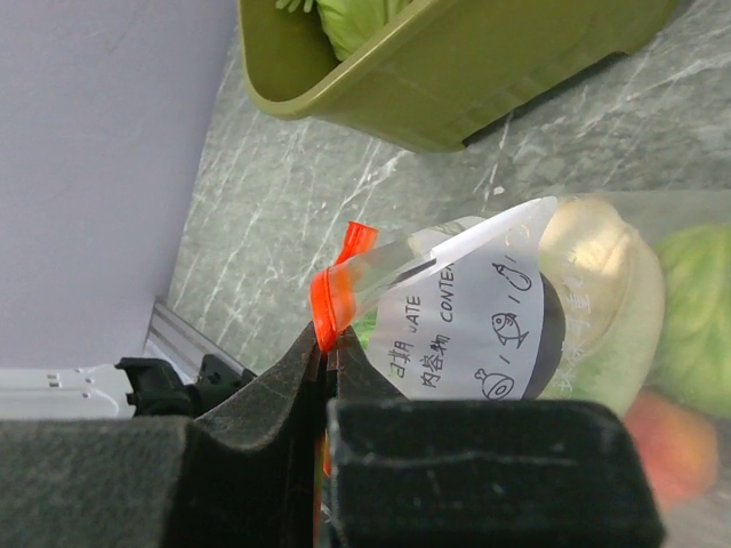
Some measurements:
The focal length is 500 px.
Between the surface at (628, 122) and the surface at (226, 62), the object deeper in the scene is the surface at (226, 62).
Between the surface at (532, 277) and the surface at (555, 451), the one that lies farther from the camera is the surface at (532, 277).
Comparing how far the surface at (16, 262) and the surface at (657, 168) are from the camera, the nearer is the surface at (657, 168).
The scene depth at the surface at (423, 328) is 151 millimetres.
As the crow flies, the surface at (657, 168) to the surface at (628, 122) is 38 millimetres.
The Euclidean distance from the surface at (423, 328) to the surface at (16, 262) measures 674 millimetres.
